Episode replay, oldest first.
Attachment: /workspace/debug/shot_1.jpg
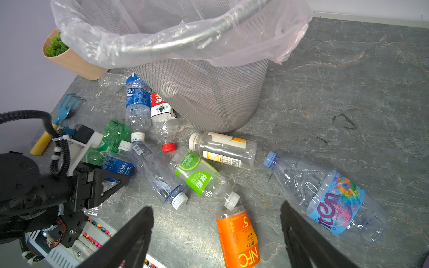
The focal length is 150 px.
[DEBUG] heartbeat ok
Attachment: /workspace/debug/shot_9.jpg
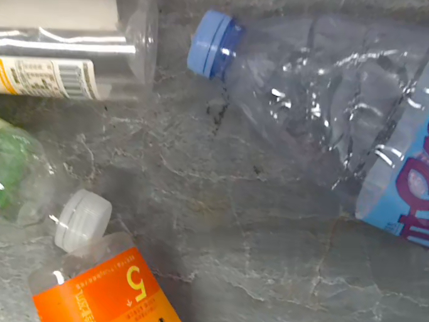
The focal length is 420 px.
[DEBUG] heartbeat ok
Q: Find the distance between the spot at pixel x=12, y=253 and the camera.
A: 23.7 centimeters
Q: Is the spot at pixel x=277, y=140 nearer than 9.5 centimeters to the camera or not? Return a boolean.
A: false
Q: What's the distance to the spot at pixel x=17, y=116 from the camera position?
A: 25.0 centimeters
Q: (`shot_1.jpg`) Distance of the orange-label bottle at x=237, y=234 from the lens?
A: 26.2 centimeters
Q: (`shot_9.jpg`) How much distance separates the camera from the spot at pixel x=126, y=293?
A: 19.3 centimeters
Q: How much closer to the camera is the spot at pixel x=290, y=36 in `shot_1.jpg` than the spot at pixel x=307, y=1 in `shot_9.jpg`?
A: 10.4 centimeters
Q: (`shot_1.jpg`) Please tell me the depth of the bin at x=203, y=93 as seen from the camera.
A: 20.4 centimeters
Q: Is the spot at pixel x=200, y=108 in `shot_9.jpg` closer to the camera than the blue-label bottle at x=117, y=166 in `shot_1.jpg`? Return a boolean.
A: true
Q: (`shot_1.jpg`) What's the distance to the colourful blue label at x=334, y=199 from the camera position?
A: 25.6 centimeters
